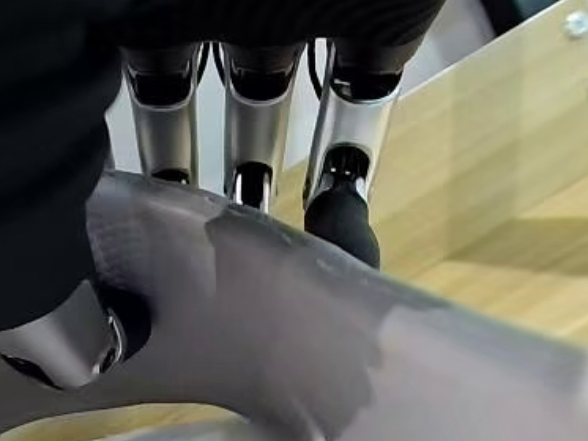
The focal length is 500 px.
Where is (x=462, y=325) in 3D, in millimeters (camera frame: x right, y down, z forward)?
(30, 19, 93)

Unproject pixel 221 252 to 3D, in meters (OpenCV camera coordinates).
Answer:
(-0.016, 0.007, 0.108)

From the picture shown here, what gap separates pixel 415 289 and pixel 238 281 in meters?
0.037

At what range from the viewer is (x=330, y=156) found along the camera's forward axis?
5.70 inches

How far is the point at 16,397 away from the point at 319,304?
0.080 metres

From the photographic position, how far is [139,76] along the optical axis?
0.125m

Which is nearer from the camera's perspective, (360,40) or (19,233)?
(19,233)

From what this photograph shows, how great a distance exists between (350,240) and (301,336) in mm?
36

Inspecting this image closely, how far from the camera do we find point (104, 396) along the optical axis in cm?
12.7

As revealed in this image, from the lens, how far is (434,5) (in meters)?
0.091

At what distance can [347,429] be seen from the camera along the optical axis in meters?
0.104

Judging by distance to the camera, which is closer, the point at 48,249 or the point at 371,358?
the point at 48,249

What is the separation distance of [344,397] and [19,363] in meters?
0.065

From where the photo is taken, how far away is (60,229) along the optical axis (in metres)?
0.066

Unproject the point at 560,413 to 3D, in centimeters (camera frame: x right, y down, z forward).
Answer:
(4.2, 3.1, 8.4)

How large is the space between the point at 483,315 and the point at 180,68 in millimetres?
88

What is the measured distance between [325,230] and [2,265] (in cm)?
8.9

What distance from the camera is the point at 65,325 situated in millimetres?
80

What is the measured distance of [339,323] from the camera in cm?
10.0

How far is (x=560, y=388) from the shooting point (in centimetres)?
8.5

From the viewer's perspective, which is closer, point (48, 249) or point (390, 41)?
point (48, 249)
